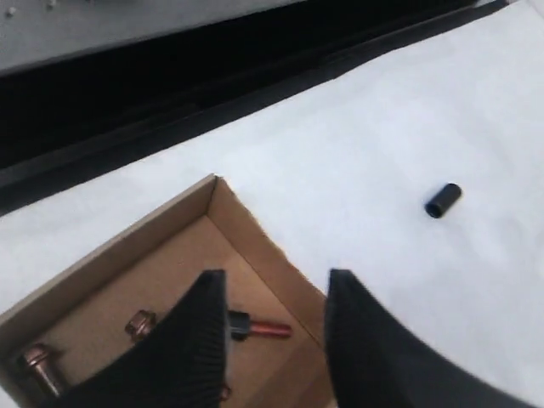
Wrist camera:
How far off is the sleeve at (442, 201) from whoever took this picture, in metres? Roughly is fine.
Approx. 0.41 m

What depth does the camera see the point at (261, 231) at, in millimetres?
Approx. 290 mm

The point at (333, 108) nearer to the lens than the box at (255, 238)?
No

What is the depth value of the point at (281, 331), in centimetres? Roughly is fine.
Approx. 30 cm

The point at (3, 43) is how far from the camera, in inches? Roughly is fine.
Approx. 11 in

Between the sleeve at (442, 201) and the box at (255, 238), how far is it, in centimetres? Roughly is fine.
Approx. 21 cm

